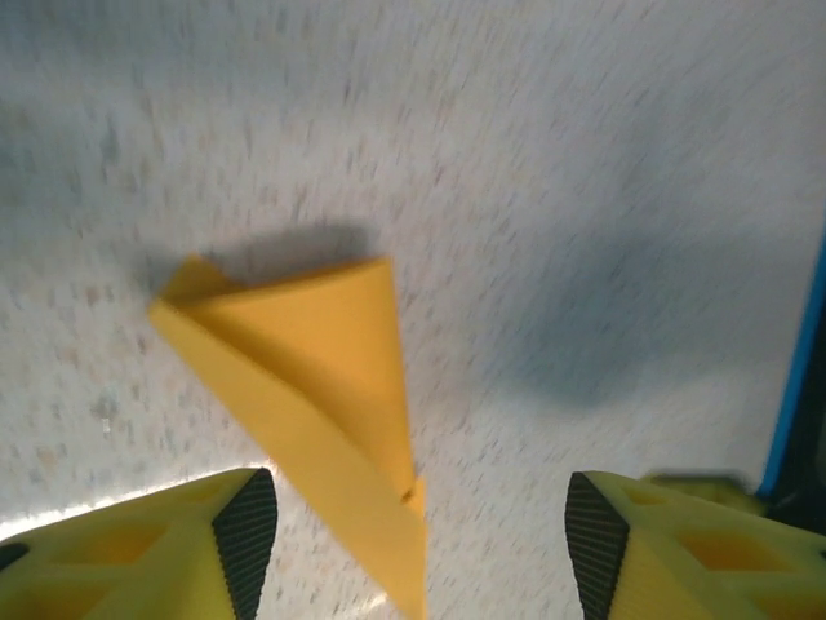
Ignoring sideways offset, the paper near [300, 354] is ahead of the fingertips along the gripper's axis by seven centimetres.
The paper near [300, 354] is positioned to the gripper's left.
